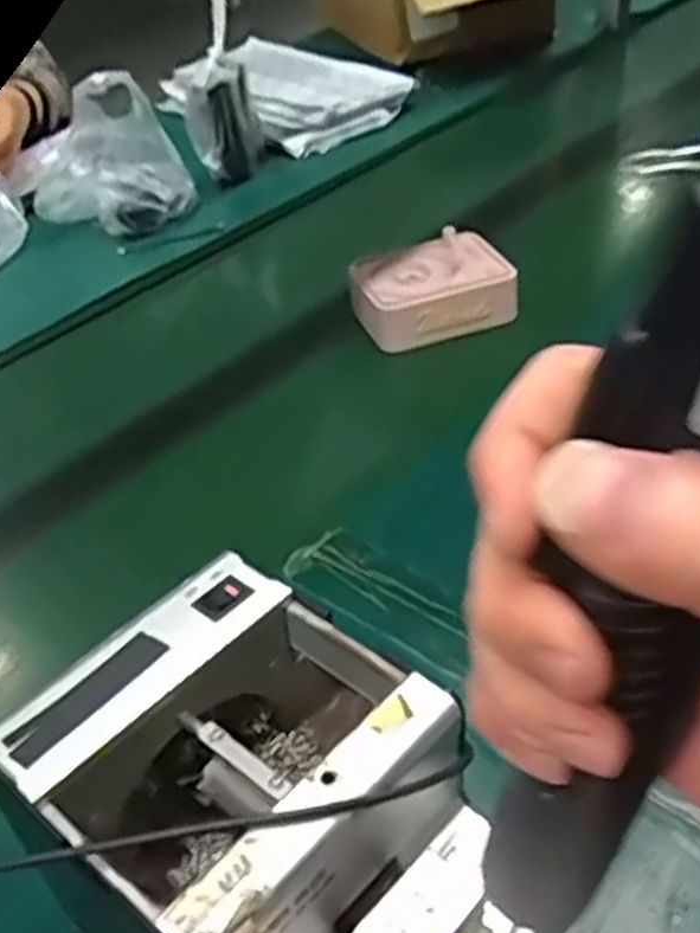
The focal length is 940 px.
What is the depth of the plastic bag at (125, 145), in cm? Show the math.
Opposite edges: (119, 70), (119, 240)
Real span ≈ 18.7 cm
Apparent span = 240 - 70 = 170 px
Distance = focal length · real span / apparent span = 940 · 18.7 / 170 = 103.4 cm
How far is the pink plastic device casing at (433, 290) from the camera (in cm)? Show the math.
Opposite edges: (353, 313), (515, 267)
Real span ≈ 14.5 cm
Apparent span = √((515 - 353)² + (313 - 267)²) = 168 px
Distance = focal length · real span / apparent span = 940 · 14.5 / 168 = 81.1 cm
